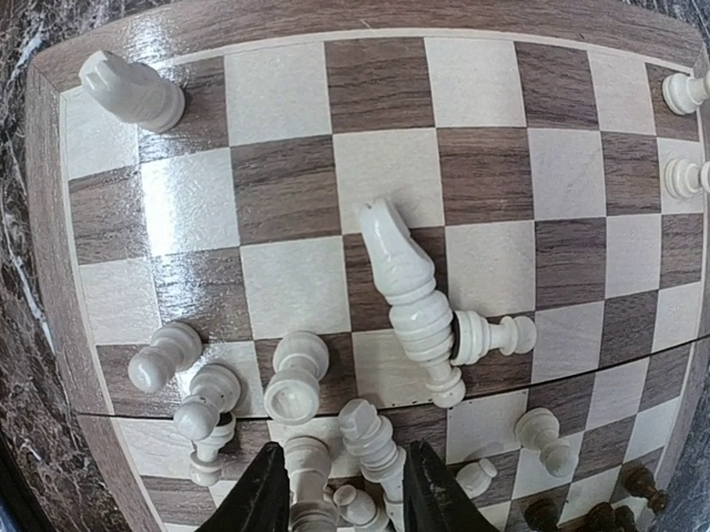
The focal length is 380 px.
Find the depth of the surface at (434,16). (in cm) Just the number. 10
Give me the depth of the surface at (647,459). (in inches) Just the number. 5
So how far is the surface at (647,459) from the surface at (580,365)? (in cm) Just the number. 9
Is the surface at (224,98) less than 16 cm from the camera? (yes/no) yes
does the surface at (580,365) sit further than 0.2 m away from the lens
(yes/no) no
